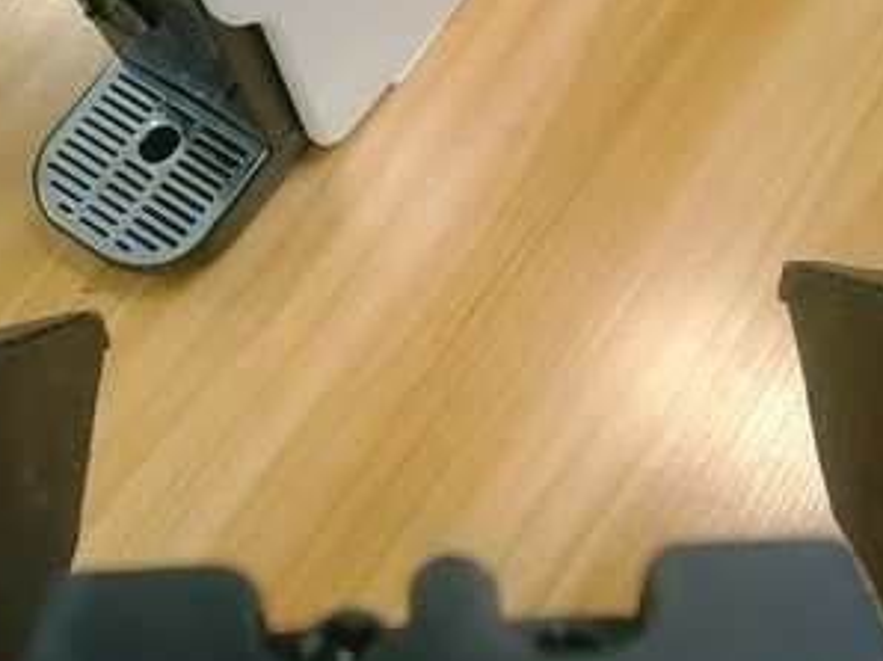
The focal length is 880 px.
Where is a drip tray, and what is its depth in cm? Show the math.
Location: (146, 170)
Endpoints: (89, 246), (192, 101)
Apparent size = sqrt((192 - 89)^2 + (246 - 101)^2) = 178 px
Physical size: about 7.4 cm
Distance = focal length * physical size / apparent size = 880 * 7.4 / 178 = 36.6 cm
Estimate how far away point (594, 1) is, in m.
0.398
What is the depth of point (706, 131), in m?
0.380
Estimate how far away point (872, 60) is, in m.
0.383
